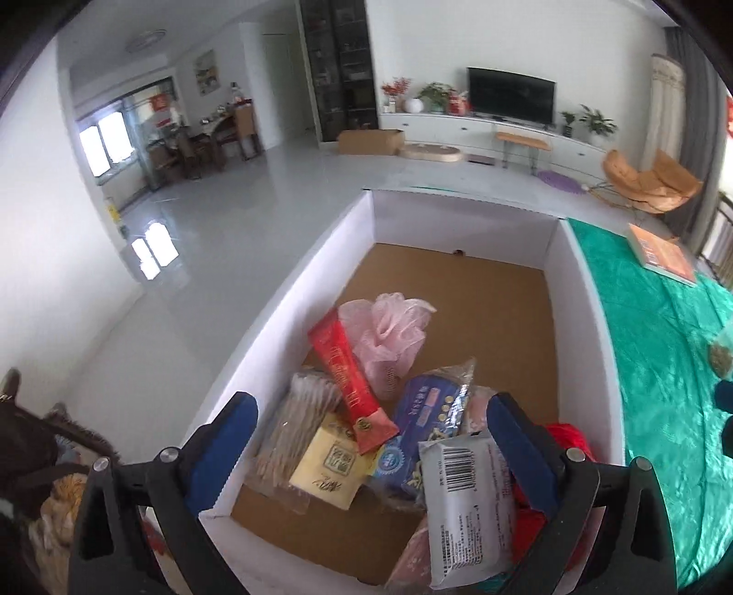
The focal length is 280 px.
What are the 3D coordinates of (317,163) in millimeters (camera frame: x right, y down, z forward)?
(-538, -1521, 2535)

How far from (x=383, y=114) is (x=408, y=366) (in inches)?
116.81

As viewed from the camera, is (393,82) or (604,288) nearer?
(604,288)

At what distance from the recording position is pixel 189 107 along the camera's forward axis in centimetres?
288.4

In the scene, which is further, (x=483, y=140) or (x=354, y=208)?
(x=483, y=140)

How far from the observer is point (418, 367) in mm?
309

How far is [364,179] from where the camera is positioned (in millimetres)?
2094

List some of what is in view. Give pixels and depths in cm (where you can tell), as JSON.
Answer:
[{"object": "white barcoded pack", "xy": [467, 499]}, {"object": "yellow packet", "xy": [330, 472]}, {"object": "pink mesh bath pouf", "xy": [390, 334]}, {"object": "red tube", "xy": [348, 380]}, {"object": "blue packet", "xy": [431, 412]}, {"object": "white box", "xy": [293, 293], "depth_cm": 29.4}]

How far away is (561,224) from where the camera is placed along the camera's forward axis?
31.5 centimetres

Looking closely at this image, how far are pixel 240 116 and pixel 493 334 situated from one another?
13.252 feet

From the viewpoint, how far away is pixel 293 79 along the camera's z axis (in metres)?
2.881

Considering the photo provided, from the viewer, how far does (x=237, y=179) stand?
8.804ft

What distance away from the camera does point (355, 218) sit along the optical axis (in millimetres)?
400

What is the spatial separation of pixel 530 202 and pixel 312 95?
2.633 meters

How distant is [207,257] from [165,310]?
480mm

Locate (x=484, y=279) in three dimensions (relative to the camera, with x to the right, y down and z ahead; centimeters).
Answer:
(16.9, -5.1, 39.2)

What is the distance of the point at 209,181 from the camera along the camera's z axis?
2906 mm
